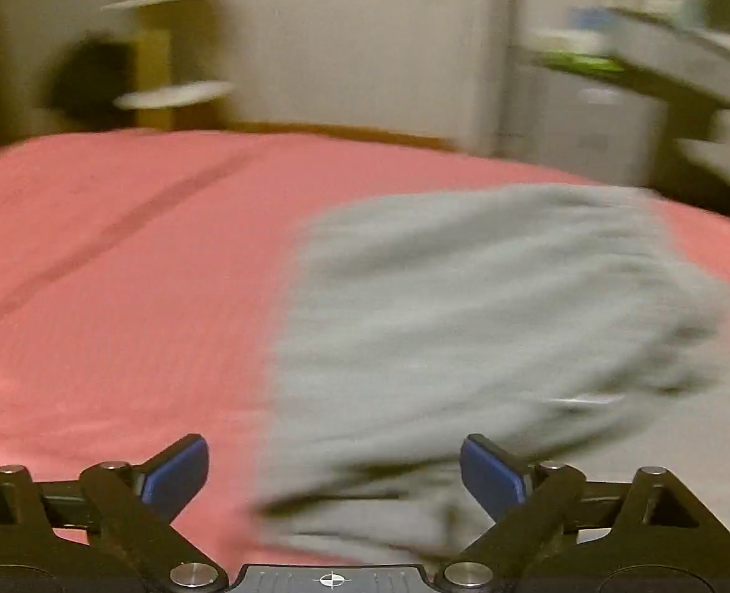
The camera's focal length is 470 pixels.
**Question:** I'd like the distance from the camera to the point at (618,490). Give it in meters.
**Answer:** Estimated at 0.082 meters.

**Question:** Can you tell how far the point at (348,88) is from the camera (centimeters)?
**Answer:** About 182.4 centimeters from the camera.

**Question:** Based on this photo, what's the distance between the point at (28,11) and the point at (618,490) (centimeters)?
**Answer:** 286.0 centimeters

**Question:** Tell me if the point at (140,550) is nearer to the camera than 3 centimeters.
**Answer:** Nope

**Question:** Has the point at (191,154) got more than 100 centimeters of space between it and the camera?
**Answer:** Nope

